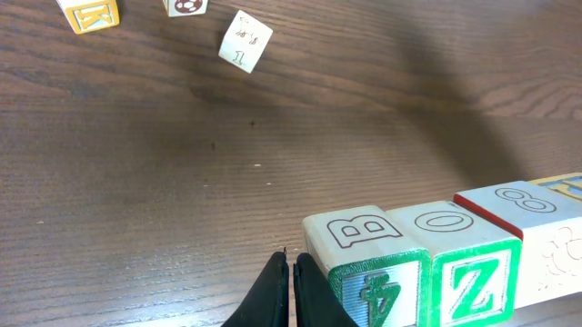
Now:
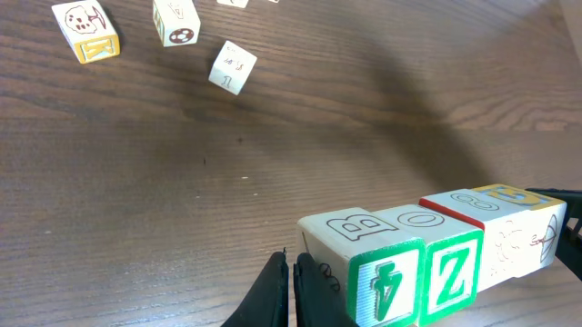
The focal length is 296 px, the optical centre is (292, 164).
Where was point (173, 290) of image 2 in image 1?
[178, 287]
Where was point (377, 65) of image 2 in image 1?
[404, 43]
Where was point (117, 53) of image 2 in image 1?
[117, 22]
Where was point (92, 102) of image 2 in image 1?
[89, 77]
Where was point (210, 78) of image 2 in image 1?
[220, 53]
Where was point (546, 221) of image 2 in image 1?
out of view
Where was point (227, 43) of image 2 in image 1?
[240, 13]
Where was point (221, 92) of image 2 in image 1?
[232, 69]
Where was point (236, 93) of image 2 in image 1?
[249, 70]
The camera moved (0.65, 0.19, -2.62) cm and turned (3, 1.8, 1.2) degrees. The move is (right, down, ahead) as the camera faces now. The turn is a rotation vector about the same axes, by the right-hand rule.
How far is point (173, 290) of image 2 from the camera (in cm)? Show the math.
Same point in image 1: (178, 287)
Lens distortion: small
With the camera's turn undone = (178, 287) rotated by (-3, -1.8, -1.2) degrees = (167, 310)
Parallax in y = 310 - 290 = 20 px
Pixels from centre = 310 - 164 = 146 px
Depth = (focal length * move down - pixels from centre * move ahead) / parallax = (296 * 0.19 - 146 * (-2.62)) / 20 = (56.24 - (-382.52)) / 20 = 438.76 / 20 = 21.9 cm
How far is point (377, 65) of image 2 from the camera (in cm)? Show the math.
Same point in image 1: (404, 43)
Lens distortion: small
With the camera's turn undone = (404, 43) rotated by (-3, -1.8, -1.2) degrees = (389, 60)
Parallax in x = 389 - 377 = 12 px
Pixels from centre = 389 - 292 = 97 px
Depth = (focal length * move right - pixels from centre * move ahead) / parallax = (296 * 0.65 - 97 * (-2.62)) / 12 = (192.4 - (-254.14)) / 12 = 446.54 / 12 = 37.2 cm
